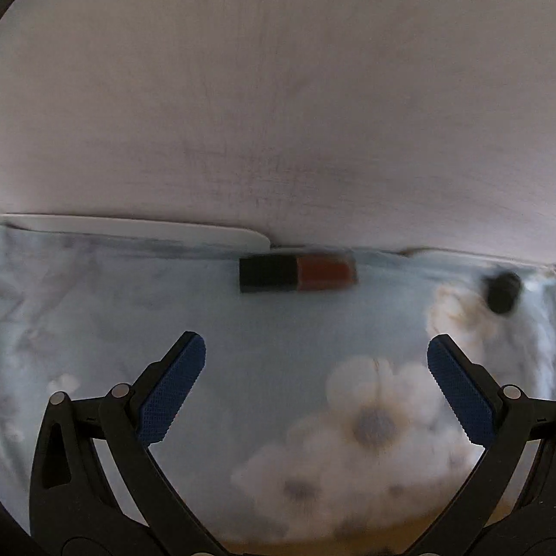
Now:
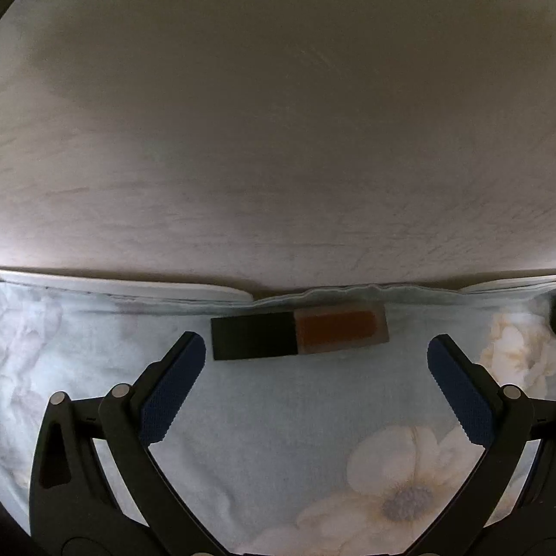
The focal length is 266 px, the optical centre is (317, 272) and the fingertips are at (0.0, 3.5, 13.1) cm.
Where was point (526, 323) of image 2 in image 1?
[464, 295]
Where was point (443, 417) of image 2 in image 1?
[397, 352]
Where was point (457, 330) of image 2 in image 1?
[409, 291]
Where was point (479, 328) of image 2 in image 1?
[424, 291]
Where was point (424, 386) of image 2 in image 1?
[383, 326]
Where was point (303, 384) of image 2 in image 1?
[297, 314]
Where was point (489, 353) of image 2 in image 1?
[433, 311]
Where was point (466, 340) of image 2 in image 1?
[414, 299]
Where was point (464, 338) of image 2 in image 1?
[413, 298]
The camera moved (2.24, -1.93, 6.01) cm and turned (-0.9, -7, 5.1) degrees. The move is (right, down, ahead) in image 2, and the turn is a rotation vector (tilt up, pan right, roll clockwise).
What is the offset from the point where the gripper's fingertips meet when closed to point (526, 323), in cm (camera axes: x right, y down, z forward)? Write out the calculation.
In image 1: (464, 295)
Lens distortion: too large to triangulate
Depth ~ 12.6 cm
Right of the camera ~ 13.1 cm
Down from the camera ~ 3.2 cm
From the fingertips = (right, down, depth) - fingertips = (13.1, 3.2, 12.6) - (0.0, 3.5, 13.1) = (13.1, -0.3, -0.5) cm
Would the fingertips close on that exact spot? no
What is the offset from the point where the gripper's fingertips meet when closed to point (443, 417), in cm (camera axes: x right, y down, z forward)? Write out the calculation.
In image 1: (397, 352)
Lens distortion: too large to triangulate
Depth ~ 11.2 cm
Right of the camera ~ 6.5 cm
Down from the camera ~ 7.5 cm
From the fingertips = (right, down, depth) - fingertips = (6.5, 7.5, 11.2) - (0.0, 3.5, 13.1) = (6.5, 4.0, -1.9) cm
Would the fingertips close on that exact spot? no
